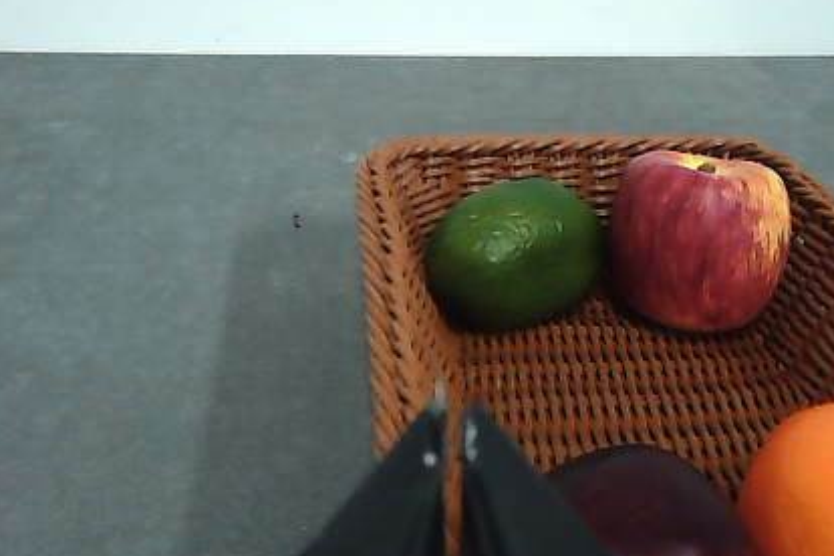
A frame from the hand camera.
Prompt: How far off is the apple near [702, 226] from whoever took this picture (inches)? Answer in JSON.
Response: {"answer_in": 13.5}

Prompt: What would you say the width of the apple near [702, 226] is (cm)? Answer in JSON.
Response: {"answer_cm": 6.7}

